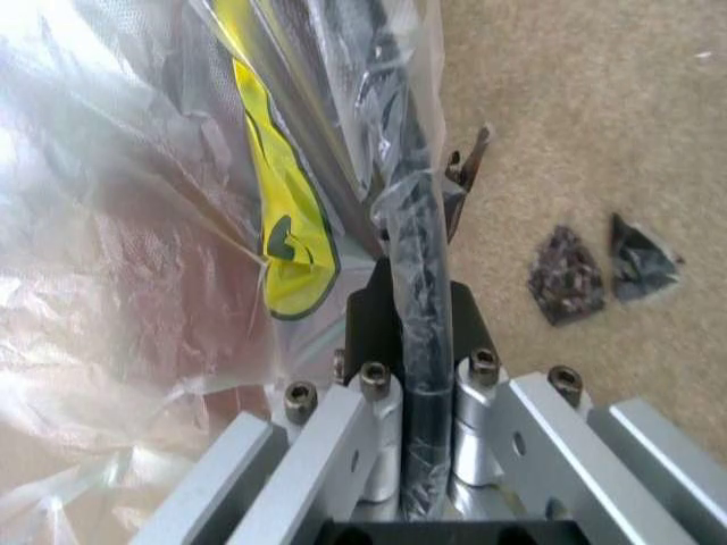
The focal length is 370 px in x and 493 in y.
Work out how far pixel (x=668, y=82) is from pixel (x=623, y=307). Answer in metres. Approx. 0.149 m
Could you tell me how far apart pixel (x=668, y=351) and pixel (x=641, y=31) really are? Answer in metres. Approx. 0.211 m
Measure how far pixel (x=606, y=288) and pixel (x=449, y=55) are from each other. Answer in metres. Approx. 0.226 m
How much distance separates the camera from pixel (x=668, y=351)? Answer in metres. Approx. 0.320 m
